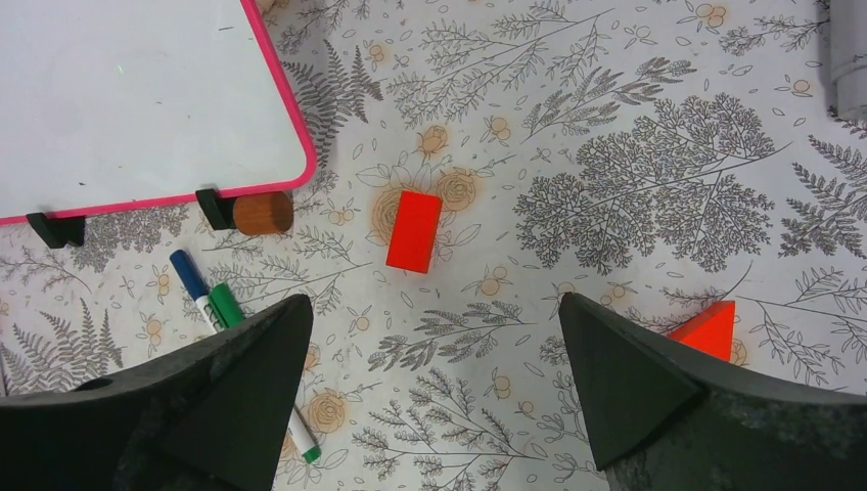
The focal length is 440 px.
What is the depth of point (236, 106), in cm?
26.3
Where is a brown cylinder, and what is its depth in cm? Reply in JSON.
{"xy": [260, 210], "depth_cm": 29.5}
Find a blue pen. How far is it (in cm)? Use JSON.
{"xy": [182, 263], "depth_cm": 32.7}
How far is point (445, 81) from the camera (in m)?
0.305
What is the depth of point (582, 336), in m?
0.132
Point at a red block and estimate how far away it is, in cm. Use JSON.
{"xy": [416, 220], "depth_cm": 28.5}
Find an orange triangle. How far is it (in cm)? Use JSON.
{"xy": [705, 331], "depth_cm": 23.0}
